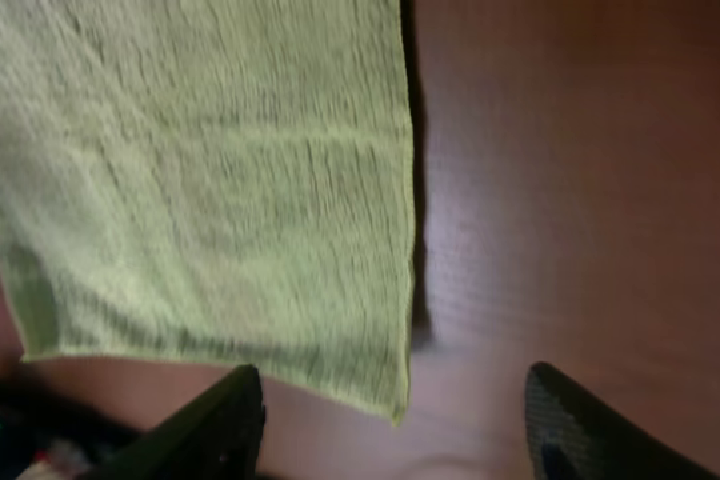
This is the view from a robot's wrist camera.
Question: how much sideways and how much vertical for the gripper to target the green cloth located at (188, 128)
Use centimetres. Answer in a sentence.
Answer: Move 9.6 centimeters to the left and 3.3 centimeters up.

Question: how far do I still have to push forward to be even with the green cloth located at (188, 128)
Use centimetres. Tell me briefly.
Answer: About 13.6 centimeters.

